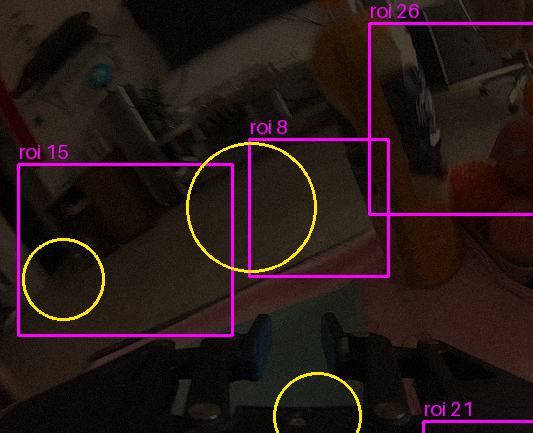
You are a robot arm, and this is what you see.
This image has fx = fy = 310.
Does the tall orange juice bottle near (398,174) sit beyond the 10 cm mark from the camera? Yes.
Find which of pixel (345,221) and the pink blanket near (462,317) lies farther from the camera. Pixel (345,221).
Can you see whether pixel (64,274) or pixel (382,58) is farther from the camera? Pixel (64,274).
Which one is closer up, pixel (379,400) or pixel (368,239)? Pixel (379,400).
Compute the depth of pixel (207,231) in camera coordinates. Approx. 167.3 cm.
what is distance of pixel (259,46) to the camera Approx. 196.1 cm.
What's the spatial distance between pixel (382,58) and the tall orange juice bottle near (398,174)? Approx. 9.9 cm.
